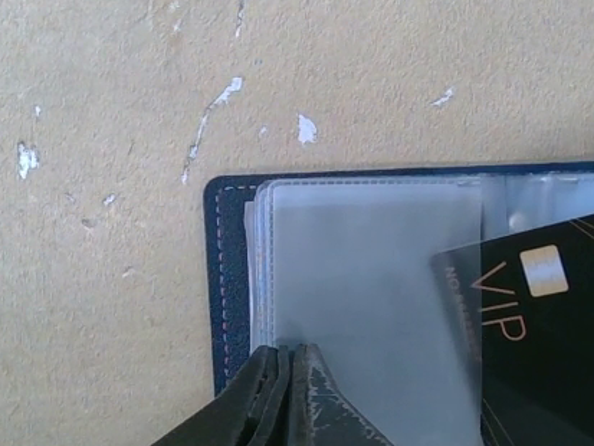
The distance from the camera to the spot at (x=463, y=130) comes out to 16.2 cm.
The estimated distance from the spot at (x=446, y=304) to the spot at (x=463, y=130) is 4.6 cm.
The range from the camera to the spot at (x=69, y=125) is 15.9 cm.
Looking through the camera, the spot at (x=501, y=324) is about 14.8 cm away.
Seen from the camera, the spot at (x=446, y=304) lies at a depth of 15.4 cm.
